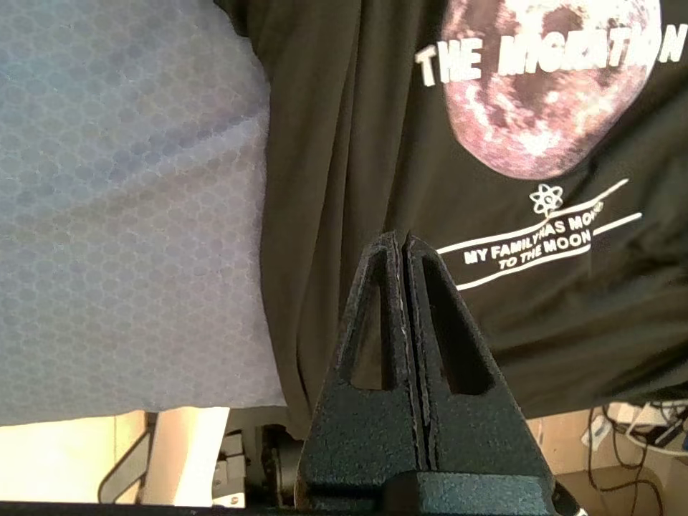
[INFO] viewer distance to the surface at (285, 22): 193mm.
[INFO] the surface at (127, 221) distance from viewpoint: 205mm.
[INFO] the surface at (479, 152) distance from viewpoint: 245mm.
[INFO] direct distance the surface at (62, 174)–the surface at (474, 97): 192mm.
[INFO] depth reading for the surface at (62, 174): 191mm.
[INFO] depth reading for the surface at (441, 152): 236mm.
